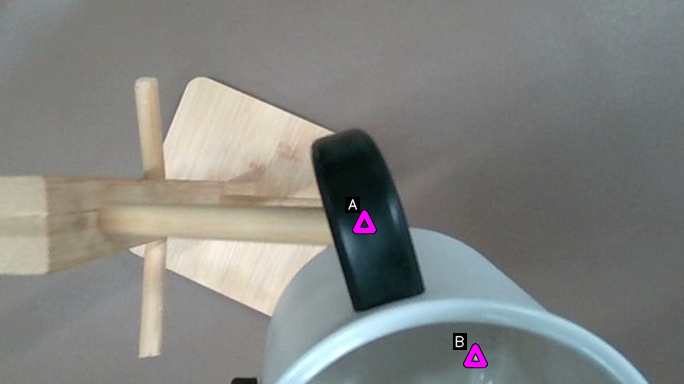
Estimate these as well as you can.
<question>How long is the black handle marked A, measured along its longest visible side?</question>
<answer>1.5 in.</answer>
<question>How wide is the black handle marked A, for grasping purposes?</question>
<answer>0.6 in.</answer>
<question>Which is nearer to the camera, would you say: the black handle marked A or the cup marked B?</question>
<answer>The black handle.</answer>
